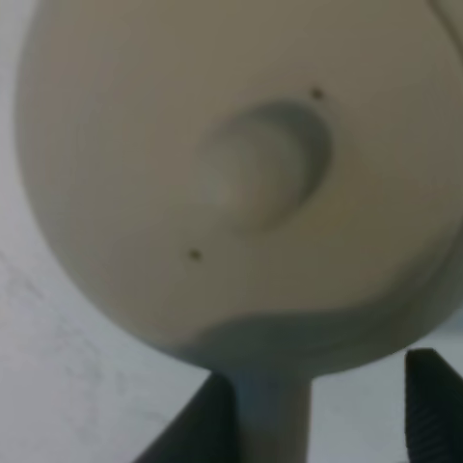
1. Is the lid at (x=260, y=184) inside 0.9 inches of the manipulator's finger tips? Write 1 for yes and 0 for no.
0
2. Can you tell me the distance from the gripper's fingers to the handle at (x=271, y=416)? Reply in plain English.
Measured at the fingertips, my distance to the handle at (x=271, y=416) is 1.6 centimeters.
